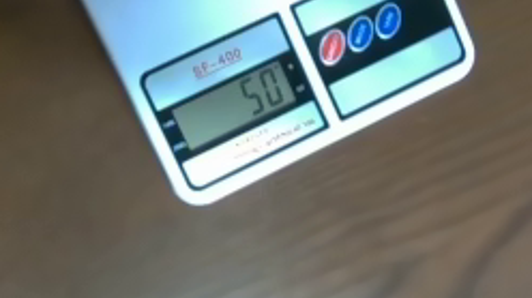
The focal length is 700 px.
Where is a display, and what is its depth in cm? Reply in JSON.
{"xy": [247, 97], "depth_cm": 30.2}
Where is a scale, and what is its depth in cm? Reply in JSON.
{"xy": [282, 28], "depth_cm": 30.4}
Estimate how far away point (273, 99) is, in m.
0.304
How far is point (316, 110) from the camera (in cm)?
30.8
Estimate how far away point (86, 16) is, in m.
0.316
